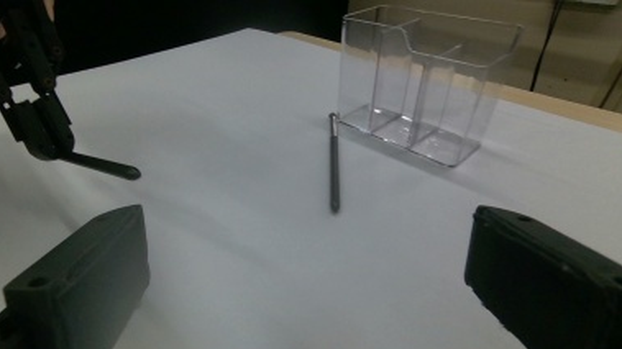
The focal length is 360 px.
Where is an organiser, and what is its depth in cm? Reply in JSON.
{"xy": [427, 59], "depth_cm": 26.6}
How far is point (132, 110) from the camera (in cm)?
40.6
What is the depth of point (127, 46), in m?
0.80
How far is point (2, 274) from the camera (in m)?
0.22
